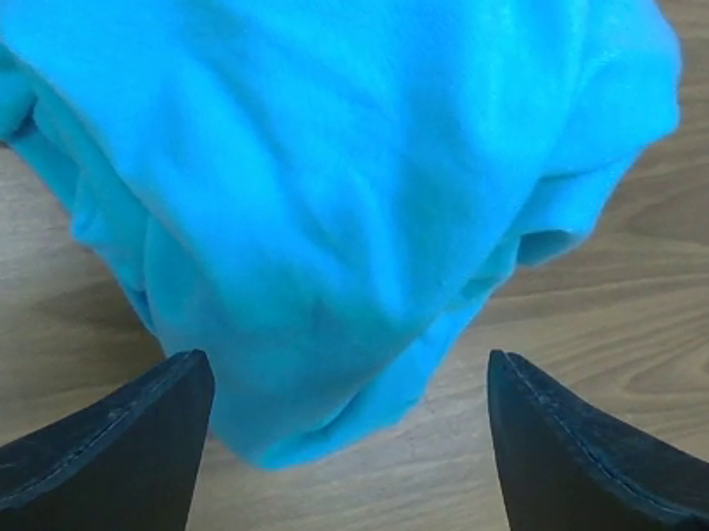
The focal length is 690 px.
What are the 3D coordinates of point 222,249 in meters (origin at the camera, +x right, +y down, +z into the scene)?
(-0.028, -0.003, 0.147)

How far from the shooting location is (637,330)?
0.279 m

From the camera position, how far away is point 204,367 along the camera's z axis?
14.8cm

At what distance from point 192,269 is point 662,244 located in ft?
0.694

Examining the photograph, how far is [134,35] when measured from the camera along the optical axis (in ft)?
0.457

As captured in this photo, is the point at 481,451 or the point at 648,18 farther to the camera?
the point at 481,451

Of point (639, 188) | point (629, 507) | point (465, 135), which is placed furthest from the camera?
point (639, 188)

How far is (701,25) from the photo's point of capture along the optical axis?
29.2 cm

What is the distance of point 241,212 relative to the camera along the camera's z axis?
0.480ft

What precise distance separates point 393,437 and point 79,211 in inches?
5.00

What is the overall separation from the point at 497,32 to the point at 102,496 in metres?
0.111

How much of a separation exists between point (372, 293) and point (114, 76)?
0.070 metres

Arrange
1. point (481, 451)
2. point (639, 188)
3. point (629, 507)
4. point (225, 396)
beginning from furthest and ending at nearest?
1. point (639, 188)
2. point (481, 451)
3. point (225, 396)
4. point (629, 507)

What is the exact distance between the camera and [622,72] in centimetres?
15.6

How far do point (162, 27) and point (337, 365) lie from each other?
8.3 cm

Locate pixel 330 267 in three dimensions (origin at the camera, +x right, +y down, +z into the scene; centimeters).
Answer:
(-0.5, 0.0, 14.9)

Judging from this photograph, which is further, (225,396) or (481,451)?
(481,451)

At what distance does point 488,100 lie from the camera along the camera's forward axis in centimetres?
13.8

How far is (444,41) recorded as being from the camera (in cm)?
13.6

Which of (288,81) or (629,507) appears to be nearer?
(629,507)

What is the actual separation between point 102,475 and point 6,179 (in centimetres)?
13.0

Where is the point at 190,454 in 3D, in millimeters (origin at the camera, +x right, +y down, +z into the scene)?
(-33, 38, 137)

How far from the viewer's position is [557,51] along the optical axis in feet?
0.479
